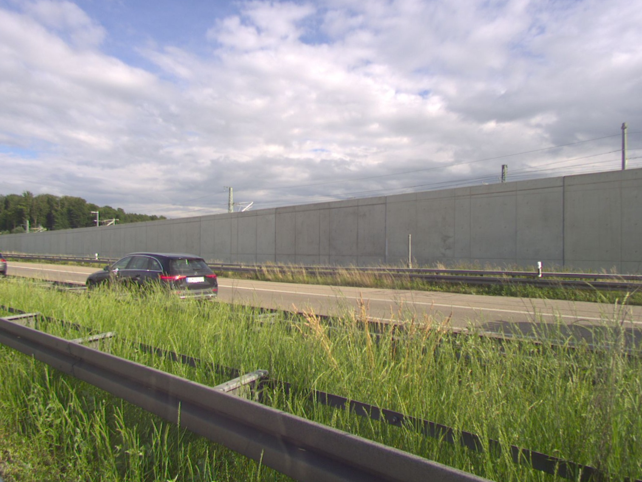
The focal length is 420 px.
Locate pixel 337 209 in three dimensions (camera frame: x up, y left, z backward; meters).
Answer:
(2.16, -1.18, -30.00)

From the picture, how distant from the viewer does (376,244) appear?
28.1 m

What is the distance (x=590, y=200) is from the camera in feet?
68.4

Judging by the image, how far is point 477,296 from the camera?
16.7 m

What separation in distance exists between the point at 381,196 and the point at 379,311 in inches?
685

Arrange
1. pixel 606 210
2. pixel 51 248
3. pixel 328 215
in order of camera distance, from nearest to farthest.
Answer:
pixel 606 210, pixel 328 215, pixel 51 248

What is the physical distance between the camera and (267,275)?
8.80 meters

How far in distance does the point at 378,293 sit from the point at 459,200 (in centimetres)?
1043

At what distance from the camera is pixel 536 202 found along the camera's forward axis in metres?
22.3

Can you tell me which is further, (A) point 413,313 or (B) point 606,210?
(B) point 606,210

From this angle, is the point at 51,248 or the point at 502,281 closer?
the point at 502,281

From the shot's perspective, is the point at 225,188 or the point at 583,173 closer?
the point at 583,173

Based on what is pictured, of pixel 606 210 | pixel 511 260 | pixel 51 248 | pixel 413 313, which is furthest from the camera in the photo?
pixel 51 248

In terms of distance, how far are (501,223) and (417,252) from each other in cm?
509

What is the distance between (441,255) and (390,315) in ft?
51.8

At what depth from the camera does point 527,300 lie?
1530 cm

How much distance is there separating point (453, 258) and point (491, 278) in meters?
7.19

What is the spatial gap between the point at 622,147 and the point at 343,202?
2585cm

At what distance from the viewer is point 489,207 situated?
23745mm

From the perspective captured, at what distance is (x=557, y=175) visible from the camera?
2177 cm

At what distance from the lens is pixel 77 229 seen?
55.6m

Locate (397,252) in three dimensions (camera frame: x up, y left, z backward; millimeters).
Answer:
(-719, -4842, -27038)

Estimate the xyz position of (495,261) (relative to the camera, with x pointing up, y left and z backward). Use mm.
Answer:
(-1090, -9421, -23482)
